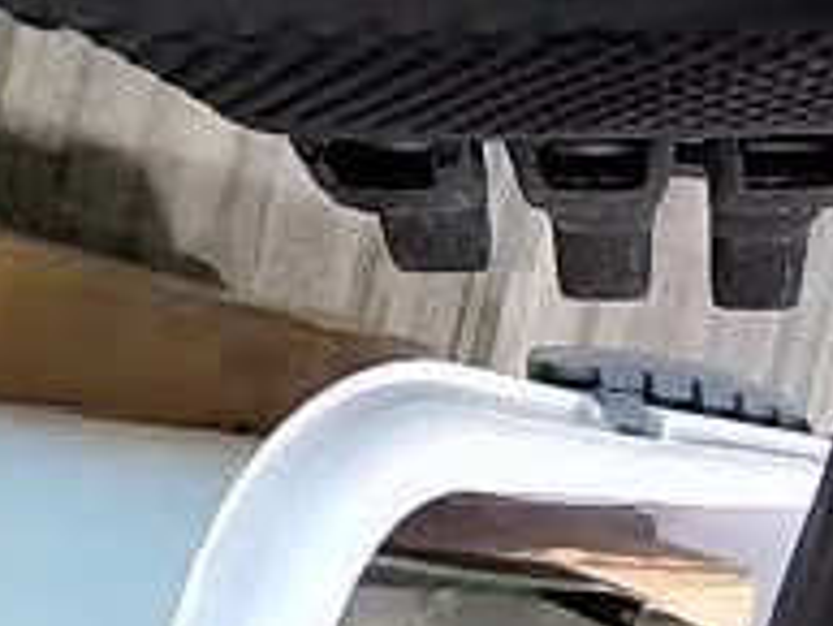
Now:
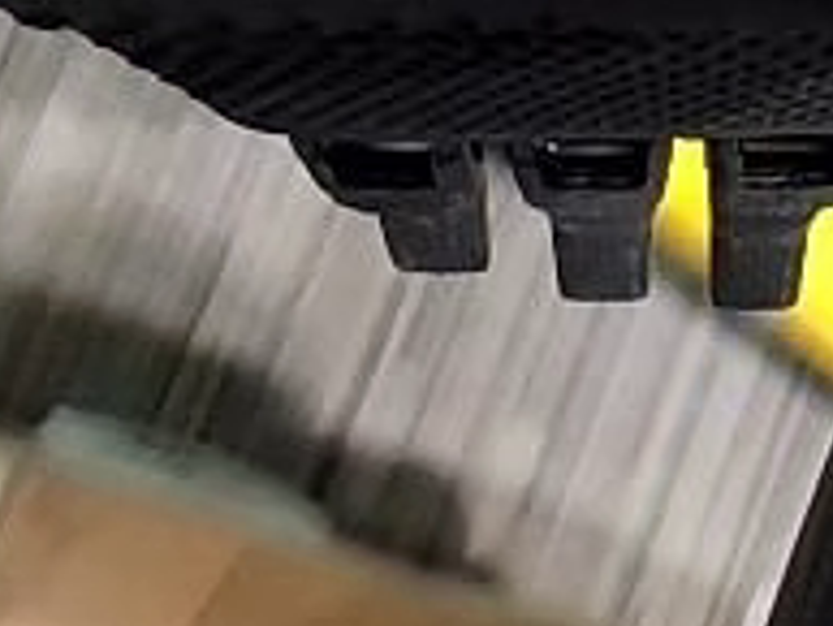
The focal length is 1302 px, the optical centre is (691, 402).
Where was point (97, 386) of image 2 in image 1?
out of view
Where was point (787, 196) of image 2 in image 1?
on the gripper
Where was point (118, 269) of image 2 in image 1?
out of view
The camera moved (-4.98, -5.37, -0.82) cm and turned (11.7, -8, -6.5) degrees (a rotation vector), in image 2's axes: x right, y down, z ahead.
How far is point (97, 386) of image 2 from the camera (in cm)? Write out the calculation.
In image 1: out of view, so can't triangulate
Depth ≈ 62.2 cm
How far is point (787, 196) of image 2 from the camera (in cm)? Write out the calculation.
In image 1: it moves with the camera, so can't triangulate
Depth ≈ 15.0 cm
